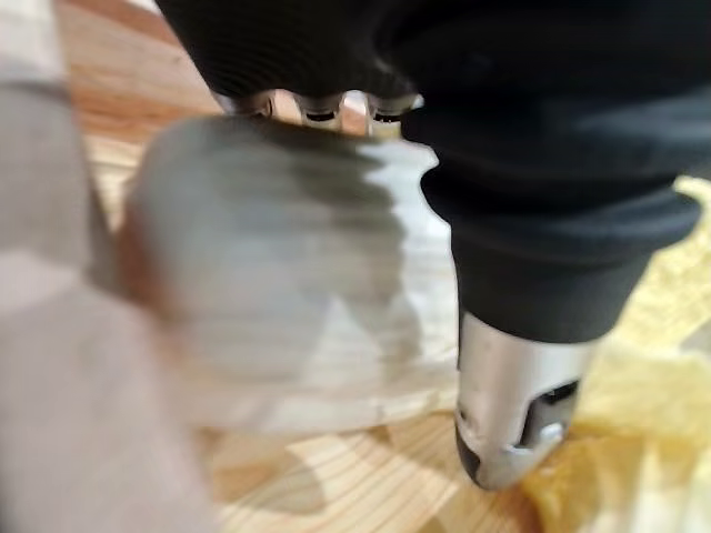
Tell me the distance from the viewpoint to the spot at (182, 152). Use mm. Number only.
103
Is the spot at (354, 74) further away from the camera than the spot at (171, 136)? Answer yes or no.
No
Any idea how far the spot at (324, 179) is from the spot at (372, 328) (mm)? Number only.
51
